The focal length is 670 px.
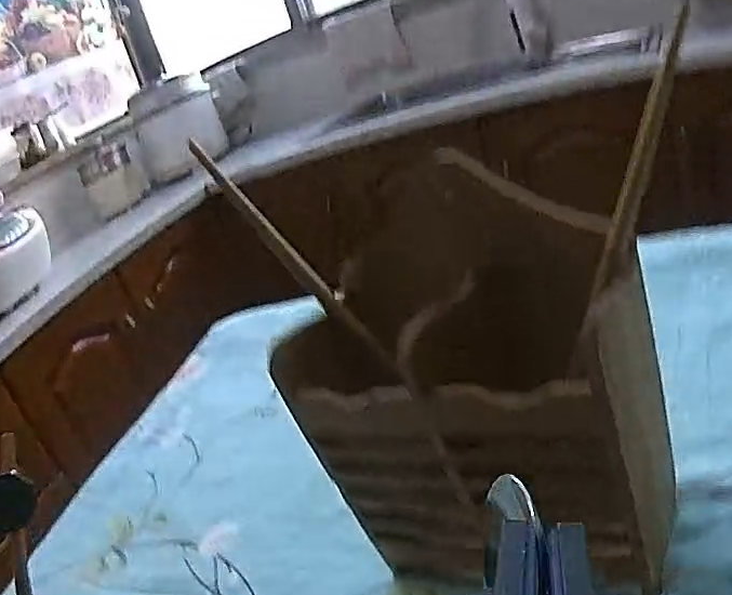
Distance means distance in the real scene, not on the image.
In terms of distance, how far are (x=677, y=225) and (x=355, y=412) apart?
44.27 inches

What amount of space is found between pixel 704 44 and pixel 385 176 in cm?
70.6

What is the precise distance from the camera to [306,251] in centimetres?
159.6

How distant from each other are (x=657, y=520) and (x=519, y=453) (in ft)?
0.250

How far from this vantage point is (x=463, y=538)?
11.18 inches

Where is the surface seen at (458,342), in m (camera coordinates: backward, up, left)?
(-0.262, -0.018, -0.037)

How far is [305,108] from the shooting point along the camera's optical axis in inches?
80.52

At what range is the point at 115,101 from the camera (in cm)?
224.7

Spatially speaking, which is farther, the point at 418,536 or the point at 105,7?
the point at 105,7

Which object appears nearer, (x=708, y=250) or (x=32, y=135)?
(x=708, y=250)

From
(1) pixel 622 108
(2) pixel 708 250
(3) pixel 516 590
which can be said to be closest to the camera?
(3) pixel 516 590

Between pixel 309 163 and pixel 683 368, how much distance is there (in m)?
1.196

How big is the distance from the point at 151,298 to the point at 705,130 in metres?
1.190

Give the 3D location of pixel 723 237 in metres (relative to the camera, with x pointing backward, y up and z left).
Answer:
(-0.489, 0.055, -0.289)

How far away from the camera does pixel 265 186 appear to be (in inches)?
61.07

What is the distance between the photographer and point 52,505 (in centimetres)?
113.4

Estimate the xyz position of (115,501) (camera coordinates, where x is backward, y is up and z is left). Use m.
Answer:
(-0.517, -0.161, 0.219)

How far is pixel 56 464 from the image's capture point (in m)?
1.166

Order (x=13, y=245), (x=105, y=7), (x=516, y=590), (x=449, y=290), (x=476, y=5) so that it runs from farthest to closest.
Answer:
1. (x=105, y=7)
2. (x=476, y=5)
3. (x=13, y=245)
4. (x=449, y=290)
5. (x=516, y=590)

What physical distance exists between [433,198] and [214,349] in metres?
0.481

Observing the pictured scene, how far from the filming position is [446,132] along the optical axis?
131.1cm

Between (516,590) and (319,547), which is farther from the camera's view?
(319,547)

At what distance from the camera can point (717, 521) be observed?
0.264 meters
